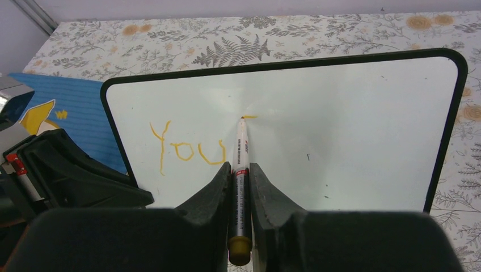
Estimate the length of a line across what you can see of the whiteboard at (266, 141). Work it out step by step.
True size ≈ 29.6 cm
Edge pixels: (122, 150), (442, 132)
Size in the image = √((442 - 122)² + (150 - 132)²) = 321 px
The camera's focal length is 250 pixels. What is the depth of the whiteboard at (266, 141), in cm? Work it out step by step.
Distance from the camera = focal length · true size / size in the image = 250 · 29.6 / 321 = 23.1 cm
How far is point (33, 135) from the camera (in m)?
0.247
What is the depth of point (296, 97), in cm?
20.9
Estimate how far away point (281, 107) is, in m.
0.214
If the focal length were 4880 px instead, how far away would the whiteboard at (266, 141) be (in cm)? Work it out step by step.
Distance from the camera = focal length · true size / size in the image = 4880 · 29.6 / 321 = 450.0 cm
